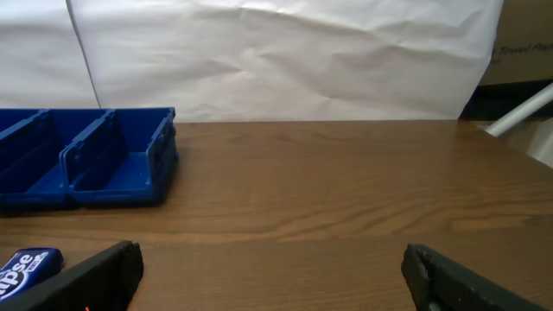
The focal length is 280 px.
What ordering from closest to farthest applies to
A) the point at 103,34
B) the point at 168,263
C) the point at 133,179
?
1. the point at 168,263
2. the point at 133,179
3. the point at 103,34

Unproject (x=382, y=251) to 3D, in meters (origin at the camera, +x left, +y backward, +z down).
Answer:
(-0.121, -0.317, 0.105)

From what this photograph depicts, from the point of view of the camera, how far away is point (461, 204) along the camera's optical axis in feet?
1.298

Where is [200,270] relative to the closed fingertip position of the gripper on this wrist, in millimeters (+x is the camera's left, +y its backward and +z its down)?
(76, -190, 85)

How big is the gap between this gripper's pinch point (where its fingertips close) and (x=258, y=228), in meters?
0.252

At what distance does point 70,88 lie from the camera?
541mm

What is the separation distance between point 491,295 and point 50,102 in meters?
0.709

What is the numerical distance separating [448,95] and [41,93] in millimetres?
846

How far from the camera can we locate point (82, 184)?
35.2 centimetres

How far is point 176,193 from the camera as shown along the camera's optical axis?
1.310 ft

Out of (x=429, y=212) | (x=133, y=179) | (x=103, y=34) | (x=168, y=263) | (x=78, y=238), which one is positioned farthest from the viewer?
(x=103, y=34)

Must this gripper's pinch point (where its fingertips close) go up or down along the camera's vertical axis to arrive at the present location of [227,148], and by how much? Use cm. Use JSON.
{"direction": "up", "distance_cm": 4.9}

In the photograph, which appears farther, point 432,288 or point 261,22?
point 261,22

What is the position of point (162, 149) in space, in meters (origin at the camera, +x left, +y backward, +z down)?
(0.155, -0.392, -0.013)

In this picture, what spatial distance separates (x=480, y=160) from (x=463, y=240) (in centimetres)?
24.3

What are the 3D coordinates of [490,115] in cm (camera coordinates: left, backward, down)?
(-59.8, -77.9, -11.9)

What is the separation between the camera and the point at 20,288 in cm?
23.9

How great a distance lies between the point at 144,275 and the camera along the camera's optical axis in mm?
283

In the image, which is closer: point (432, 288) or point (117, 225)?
point (432, 288)

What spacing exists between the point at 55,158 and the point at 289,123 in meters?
0.428

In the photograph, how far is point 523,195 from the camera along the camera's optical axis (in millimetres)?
419

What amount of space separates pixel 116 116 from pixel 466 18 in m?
0.663

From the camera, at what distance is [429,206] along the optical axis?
0.390 meters

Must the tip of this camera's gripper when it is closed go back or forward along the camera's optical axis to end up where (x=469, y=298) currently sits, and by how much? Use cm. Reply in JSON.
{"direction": "back", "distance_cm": 3.2}

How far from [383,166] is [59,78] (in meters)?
0.615

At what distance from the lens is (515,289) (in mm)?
281

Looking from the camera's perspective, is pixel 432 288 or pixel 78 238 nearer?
pixel 432 288
